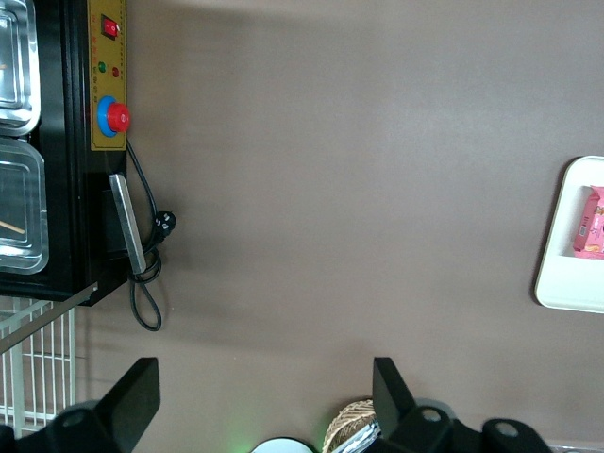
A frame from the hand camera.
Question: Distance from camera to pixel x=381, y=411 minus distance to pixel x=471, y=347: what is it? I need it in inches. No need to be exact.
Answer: -21

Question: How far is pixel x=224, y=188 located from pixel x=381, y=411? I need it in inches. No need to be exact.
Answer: 21

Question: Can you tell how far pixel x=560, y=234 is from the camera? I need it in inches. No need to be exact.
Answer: 24

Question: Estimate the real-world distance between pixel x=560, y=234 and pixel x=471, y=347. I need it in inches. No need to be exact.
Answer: 10

